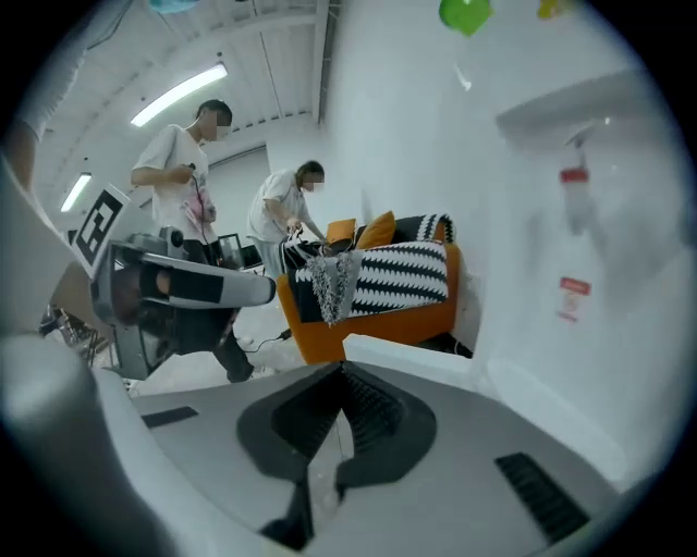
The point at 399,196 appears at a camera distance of 88.7cm.
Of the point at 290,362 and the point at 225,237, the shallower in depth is the point at 290,362.
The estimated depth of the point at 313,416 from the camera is 7.3cm.
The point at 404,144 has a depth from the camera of 67.1cm.
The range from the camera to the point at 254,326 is 133.6cm.
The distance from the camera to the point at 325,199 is 243.2cm.
